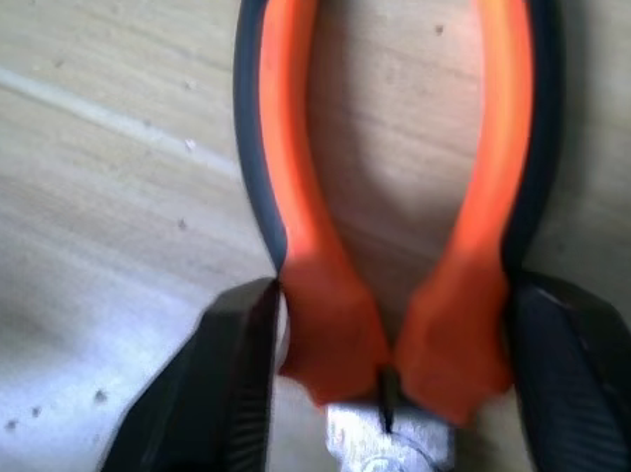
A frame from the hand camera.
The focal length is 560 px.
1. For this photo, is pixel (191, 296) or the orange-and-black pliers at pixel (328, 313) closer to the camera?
orange-and-black pliers at pixel (328, 313)
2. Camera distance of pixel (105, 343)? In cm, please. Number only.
12.2
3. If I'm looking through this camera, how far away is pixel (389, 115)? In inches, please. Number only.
4.1
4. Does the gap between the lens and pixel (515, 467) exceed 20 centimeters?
No
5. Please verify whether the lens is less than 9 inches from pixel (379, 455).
Yes
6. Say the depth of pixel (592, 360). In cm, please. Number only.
6.6
